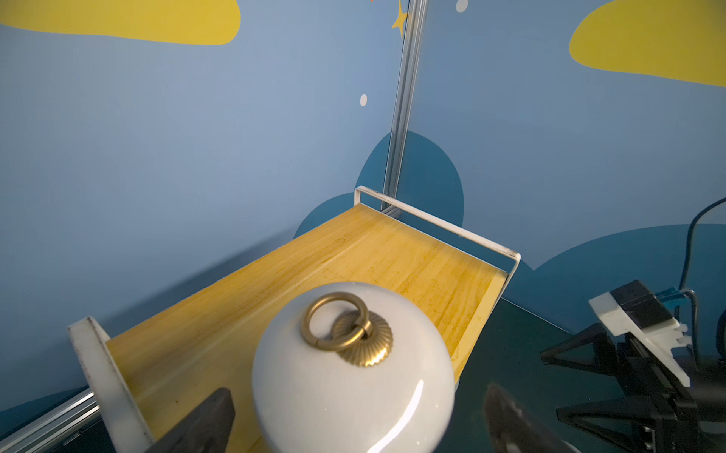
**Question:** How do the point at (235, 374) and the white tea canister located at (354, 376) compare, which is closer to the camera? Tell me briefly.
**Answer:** Pretty sure it's the white tea canister located at (354, 376).

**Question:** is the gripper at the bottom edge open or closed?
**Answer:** It's open, the fingers are well apart.

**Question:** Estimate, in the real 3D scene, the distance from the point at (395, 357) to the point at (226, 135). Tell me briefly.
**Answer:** Looks like 42.9 centimetres.

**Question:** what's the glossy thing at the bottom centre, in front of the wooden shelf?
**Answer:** White rounded jar or lid with a brass ring

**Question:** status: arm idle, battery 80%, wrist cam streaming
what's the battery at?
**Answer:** The battery is at 80%.

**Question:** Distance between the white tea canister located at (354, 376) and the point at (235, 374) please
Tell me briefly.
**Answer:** Just about 12.2 centimetres.

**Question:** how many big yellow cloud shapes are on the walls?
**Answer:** There are two yellow cloud shapes.

